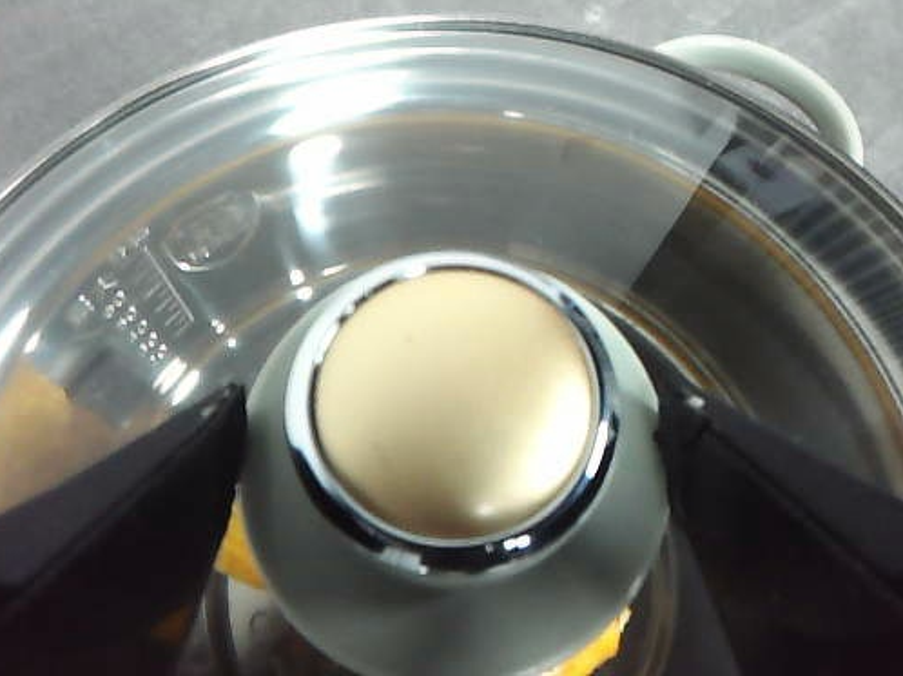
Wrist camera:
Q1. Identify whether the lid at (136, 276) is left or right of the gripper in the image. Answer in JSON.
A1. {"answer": "left"}

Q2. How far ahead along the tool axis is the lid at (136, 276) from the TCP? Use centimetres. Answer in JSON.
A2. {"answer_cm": 7.6}

